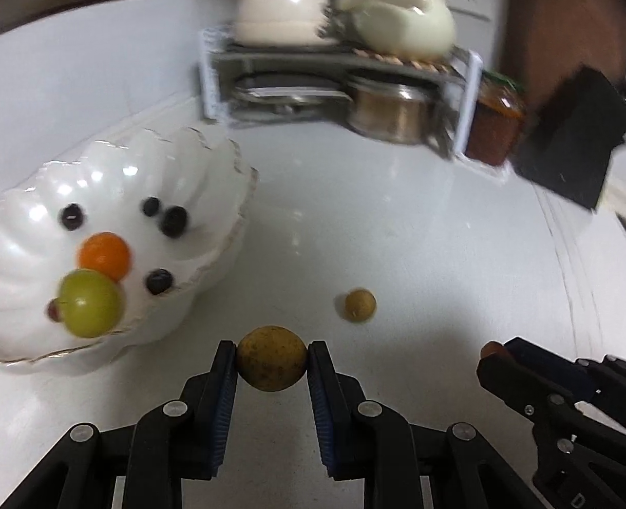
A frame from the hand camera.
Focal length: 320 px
Please verify whether the lens is less than 98 cm from point (466, 164).
A: Yes
B: No
A
Find which of point (401, 184) and point (288, 468) lies farther from the camera.
A: point (288, 468)
B: point (401, 184)
B
Measure point (132, 155) to point (288, 468), straight line.
A: 33.0 cm
B: 20.5 cm
C: 8.0 cm
D: 12.8 cm
A
Find the distance between point (313, 27) and the camera.
A: 36.3 cm
B: 112.7 cm
C: 64.0 cm
D: 198.6 cm
A
I need to know which of point (361, 95) and point (132, 155) is farther from the camera.
A: point (132, 155)
B: point (361, 95)
B
